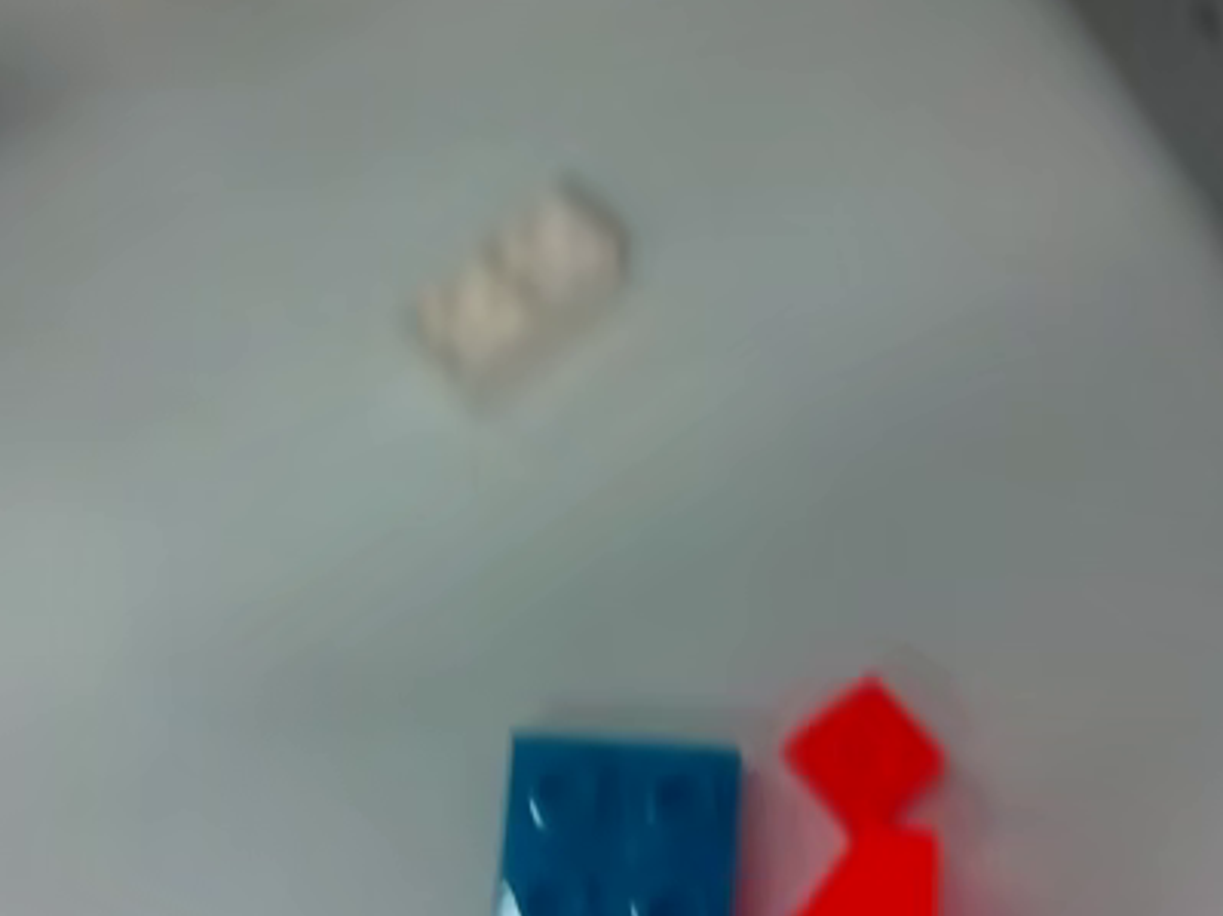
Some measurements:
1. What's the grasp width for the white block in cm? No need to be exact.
Around 2cm, I'd say.
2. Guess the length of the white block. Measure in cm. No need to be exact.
Best guess, 4cm.
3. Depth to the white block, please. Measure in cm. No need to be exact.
Somewhere near 28cm.
